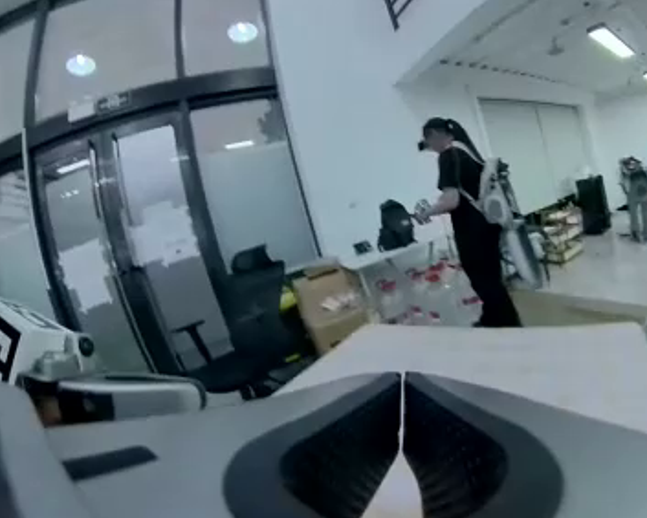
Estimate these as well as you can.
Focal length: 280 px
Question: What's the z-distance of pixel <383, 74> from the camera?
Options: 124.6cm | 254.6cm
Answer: 254.6cm

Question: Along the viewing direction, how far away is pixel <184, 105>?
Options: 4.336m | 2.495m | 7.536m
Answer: 2.495m

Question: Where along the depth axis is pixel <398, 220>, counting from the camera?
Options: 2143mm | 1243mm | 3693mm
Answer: 2143mm

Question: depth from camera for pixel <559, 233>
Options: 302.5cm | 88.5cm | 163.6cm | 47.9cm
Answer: 302.5cm

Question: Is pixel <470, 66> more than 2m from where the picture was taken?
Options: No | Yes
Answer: Yes

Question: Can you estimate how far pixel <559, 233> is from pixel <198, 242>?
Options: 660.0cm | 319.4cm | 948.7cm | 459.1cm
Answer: 459.1cm

